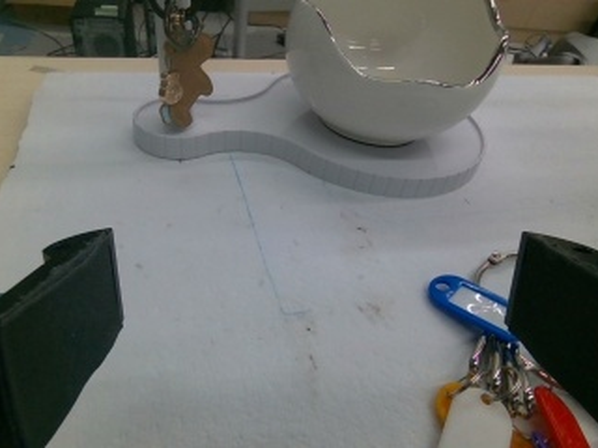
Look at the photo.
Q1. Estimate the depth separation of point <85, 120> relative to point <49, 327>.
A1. About 21.3 centimeters

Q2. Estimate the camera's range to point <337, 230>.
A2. About 22.9 centimeters

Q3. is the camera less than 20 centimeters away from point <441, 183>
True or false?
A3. False

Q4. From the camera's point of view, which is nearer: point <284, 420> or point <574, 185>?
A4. Point <284, 420>

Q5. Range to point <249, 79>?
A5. About 34.2 centimeters

